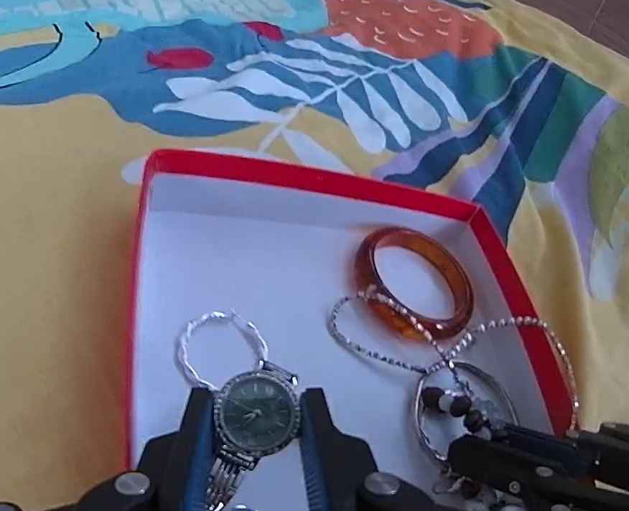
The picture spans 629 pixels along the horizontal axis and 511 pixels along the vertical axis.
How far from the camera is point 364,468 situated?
85 mm

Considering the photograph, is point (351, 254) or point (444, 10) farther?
point (444, 10)

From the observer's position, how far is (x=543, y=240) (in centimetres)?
32.1

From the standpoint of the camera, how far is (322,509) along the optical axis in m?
0.075

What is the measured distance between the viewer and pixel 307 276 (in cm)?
23.2

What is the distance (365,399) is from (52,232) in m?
0.174

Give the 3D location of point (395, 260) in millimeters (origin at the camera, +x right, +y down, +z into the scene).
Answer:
(49, 2, 265)

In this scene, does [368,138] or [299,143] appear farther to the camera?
[368,138]

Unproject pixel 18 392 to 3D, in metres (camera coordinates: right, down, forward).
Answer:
(-0.116, 0.053, 0.139)

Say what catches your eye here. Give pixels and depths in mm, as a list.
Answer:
- red box [501,264]: 250 mm
- watch [255,411]: 108 mm

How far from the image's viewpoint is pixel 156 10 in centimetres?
44.9

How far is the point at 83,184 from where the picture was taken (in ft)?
0.728

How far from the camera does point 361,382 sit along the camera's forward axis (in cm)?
19.9

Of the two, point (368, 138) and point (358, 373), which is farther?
point (368, 138)

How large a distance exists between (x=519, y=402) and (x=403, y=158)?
0.207 metres

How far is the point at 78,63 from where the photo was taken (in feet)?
1.041

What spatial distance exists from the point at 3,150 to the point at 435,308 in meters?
0.282
